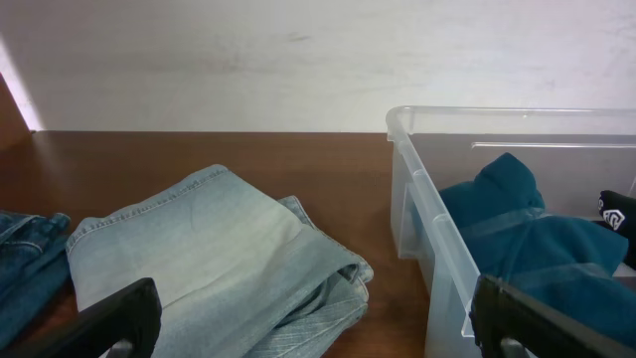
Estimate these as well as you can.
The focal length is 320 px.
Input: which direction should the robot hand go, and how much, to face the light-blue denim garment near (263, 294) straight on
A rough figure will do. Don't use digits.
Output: Left two inches; down five inches.
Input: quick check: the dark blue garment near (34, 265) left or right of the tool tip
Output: Left.
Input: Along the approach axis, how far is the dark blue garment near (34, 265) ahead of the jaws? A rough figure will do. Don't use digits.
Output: Six inches.
